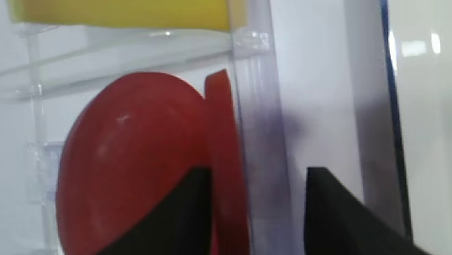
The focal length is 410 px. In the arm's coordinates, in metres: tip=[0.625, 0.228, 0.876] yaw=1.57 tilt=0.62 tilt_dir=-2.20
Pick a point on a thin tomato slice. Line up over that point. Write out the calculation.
Thin tomato slice: pixel (232, 197)
Where the gripper would land: (260, 196)
Error right in the picture ≈ 0.004 m
Error up in the picture ≈ 0.004 m
Picture right, in the arm's axes = (cos(yaw), sin(yaw)) = (cos(1.57), sin(1.57)) = (0.001, 1.000)
Picture up, in the arm's axes = (-sin(yaw), cos(yaw)) = (-1.000, 0.001)
Move = error right × picture right + error up × picture up = 0.004 × (0.001, 1.000) + 0.004 × (-1.000, 0.001) = (-0.004, 0.004) m
Goal = tip + move = (0.625, 0.228) + (-0.004, 0.004) = (0.621, 0.232) m
Distance to move = √((-0.004)² + 0.004²) = 0.006 m
Already lined up (within 0.02 m)? 0.006 < 0.02, so yes
